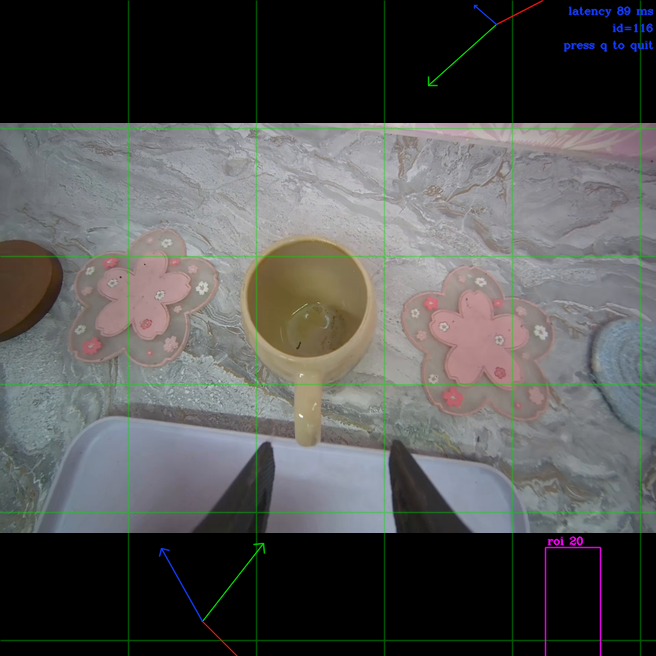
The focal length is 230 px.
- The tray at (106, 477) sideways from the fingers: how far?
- left by 192 millimetres
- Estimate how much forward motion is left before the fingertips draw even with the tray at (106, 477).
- 57 millimetres
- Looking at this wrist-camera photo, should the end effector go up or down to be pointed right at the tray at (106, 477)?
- down
